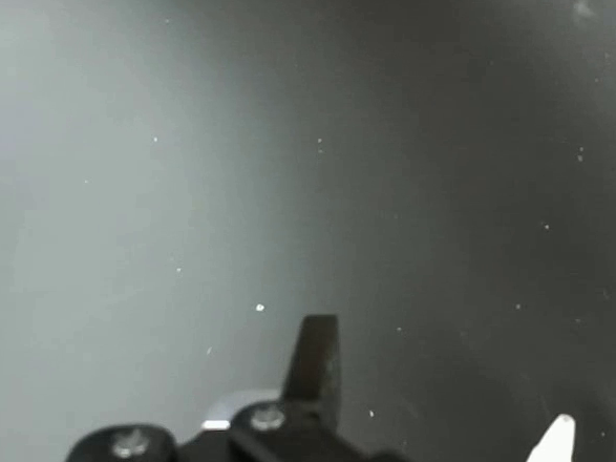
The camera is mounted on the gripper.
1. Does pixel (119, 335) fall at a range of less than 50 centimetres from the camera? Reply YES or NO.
YES
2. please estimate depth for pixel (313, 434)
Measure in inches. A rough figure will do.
It's about 4 inches away.
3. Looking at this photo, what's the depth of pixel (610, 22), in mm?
I'd say 330 millimetres.
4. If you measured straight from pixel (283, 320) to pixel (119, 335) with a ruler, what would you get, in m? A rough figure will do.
Best guess: 0.06 metres.
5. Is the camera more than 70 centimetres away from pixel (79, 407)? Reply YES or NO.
NO
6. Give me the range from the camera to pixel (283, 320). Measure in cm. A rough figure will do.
It's about 30 centimetres away.
